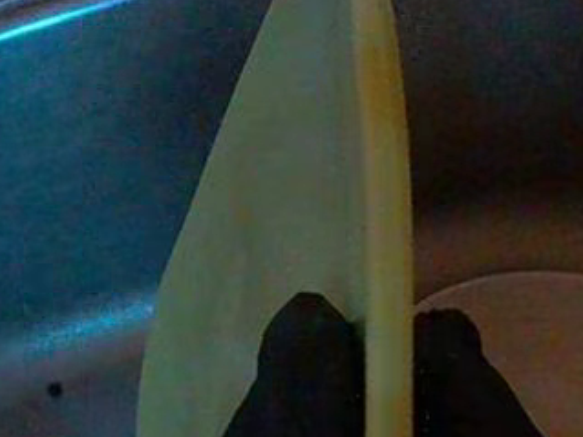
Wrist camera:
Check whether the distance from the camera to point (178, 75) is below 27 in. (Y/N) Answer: Y.
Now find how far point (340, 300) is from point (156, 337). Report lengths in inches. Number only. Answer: 6.6
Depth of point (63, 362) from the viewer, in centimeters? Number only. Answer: 35.4
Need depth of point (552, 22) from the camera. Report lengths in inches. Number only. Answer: 11.8
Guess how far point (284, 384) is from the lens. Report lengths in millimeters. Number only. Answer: 70
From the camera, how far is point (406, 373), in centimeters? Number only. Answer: 6.9
